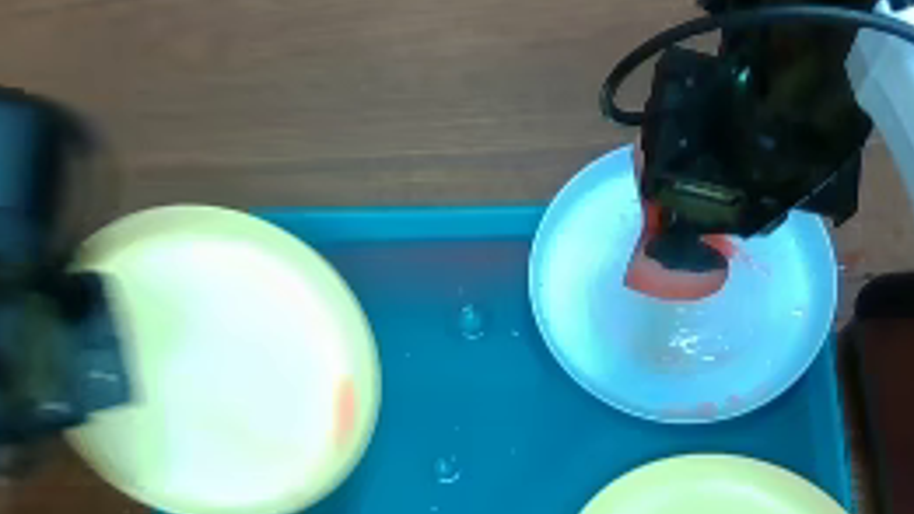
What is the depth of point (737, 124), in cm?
70.7
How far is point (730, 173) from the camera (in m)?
0.729
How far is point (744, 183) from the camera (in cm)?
73.1
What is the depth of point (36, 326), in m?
0.596
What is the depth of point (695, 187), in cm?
72.9
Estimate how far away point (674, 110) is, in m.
0.733
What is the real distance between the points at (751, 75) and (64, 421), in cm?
34.2
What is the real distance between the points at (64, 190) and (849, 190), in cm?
36.0
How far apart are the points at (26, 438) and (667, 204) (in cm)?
31.7
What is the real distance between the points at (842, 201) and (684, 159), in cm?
7.9
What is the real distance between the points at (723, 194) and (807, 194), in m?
0.040
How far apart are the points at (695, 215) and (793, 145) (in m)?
0.068
